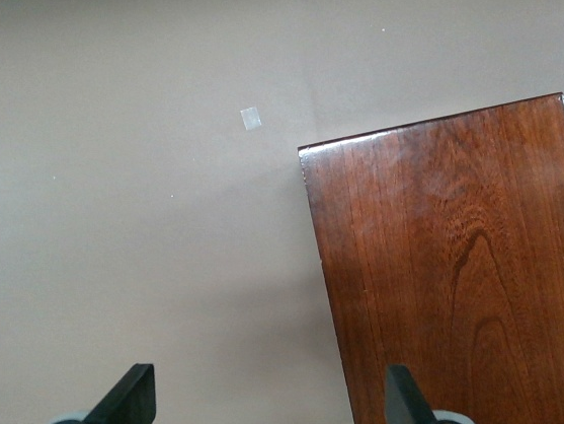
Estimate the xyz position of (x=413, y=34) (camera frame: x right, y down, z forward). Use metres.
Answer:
(0.188, -0.252, 0.560)

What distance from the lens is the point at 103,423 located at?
11.4cm

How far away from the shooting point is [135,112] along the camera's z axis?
23.23 inches

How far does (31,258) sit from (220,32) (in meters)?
0.447

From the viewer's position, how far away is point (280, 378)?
0.608 metres

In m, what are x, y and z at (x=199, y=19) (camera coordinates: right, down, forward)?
(-0.117, -0.275, 0.574)

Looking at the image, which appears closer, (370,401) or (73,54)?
(370,401)

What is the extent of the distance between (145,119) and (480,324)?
0.515 m

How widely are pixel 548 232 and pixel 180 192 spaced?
47.1 cm

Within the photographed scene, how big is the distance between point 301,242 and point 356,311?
21.7 cm

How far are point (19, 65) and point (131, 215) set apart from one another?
271 mm

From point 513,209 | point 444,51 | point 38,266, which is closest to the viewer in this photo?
point 513,209

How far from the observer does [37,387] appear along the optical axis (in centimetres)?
63.1

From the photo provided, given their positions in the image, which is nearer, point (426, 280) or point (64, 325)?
point (426, 280)

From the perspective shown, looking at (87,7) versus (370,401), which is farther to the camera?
(87,7)

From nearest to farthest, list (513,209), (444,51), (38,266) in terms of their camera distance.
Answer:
1. (513,209)
2. (444,51)
3. (38,266)

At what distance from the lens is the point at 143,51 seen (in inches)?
22.94

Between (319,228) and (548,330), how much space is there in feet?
0.823

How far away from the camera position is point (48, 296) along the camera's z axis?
24.37 inches

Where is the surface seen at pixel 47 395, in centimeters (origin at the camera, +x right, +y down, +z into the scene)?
(-37.9, 29.5, 63.1)

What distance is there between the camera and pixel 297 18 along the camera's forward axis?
0.567 metres

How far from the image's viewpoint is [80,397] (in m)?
0.628

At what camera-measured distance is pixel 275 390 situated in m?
0.609
